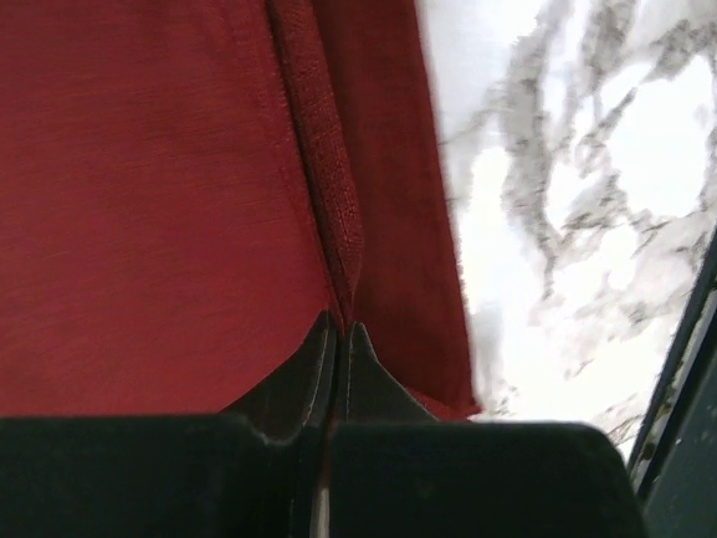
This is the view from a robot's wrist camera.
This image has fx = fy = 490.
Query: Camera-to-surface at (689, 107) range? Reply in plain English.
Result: It's 6.8 inches away.
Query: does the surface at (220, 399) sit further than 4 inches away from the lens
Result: Yes.
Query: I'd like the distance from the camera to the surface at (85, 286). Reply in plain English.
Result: Estimated at 7.8 inches.
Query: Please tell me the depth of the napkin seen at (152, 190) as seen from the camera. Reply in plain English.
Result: Estimated at 7.2 inches.
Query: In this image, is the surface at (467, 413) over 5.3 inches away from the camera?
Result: Yes.
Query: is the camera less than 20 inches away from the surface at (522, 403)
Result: Yes.
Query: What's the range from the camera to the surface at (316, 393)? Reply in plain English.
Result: I'd say 3.5 inches.
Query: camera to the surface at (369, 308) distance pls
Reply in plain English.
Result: Estimated at 7.8 inches.
